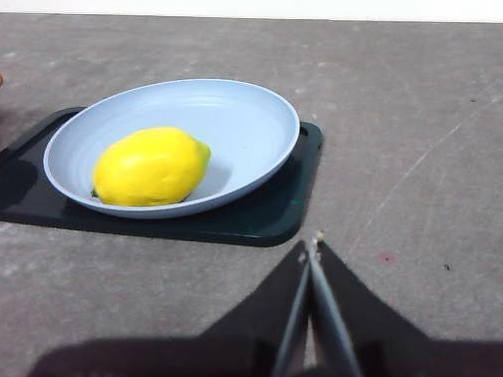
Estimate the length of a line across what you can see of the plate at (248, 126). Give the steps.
True span ≈ 18.9 cm
Edge pixels: (44, 170), (298, 128)
Span in pixels = √((298 - 44)² + (170 - 128)²) = 257 px
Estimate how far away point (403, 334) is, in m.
0.080
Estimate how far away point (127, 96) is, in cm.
42.0
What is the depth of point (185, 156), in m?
0.305
